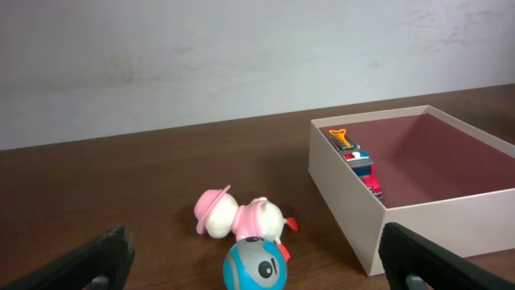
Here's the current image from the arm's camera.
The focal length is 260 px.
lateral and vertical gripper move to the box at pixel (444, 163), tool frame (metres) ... right 0.268; down 0.116
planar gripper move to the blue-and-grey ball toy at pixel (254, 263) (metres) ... left 0.003; down 0.113
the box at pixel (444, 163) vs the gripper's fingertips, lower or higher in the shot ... higher
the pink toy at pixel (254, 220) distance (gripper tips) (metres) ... 0.195
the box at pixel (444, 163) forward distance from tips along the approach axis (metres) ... 0.254
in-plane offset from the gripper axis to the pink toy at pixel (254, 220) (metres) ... left 0.004; down 0.126
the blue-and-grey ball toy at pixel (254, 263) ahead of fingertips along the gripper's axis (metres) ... 0.083
